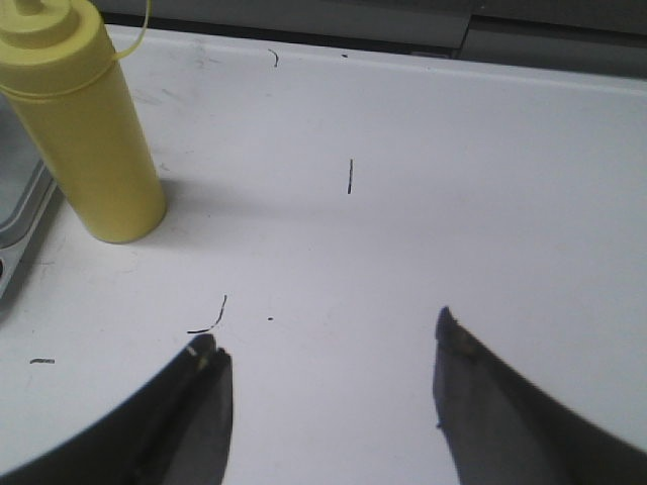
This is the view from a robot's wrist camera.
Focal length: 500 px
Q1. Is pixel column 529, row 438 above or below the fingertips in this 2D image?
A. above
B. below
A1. B. below

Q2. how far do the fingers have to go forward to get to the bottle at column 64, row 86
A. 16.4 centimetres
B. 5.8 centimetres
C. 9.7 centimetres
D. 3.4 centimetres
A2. A. 16.4 centimetres

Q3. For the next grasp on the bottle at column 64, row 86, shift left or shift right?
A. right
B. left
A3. B. left

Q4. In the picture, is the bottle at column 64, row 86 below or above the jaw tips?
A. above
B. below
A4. A. above

